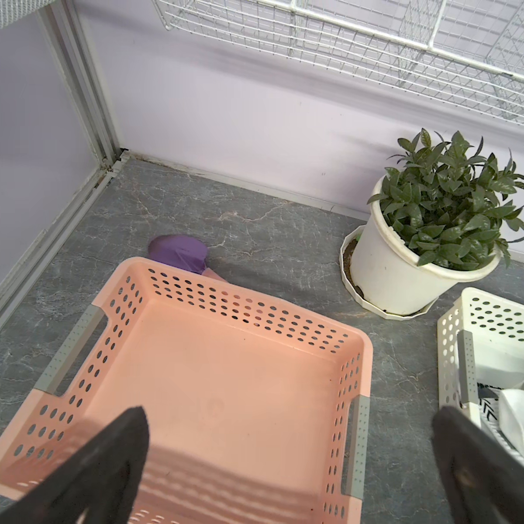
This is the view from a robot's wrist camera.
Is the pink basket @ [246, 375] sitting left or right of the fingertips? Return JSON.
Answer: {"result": "left"}
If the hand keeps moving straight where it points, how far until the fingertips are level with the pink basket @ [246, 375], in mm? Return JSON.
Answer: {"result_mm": 203}
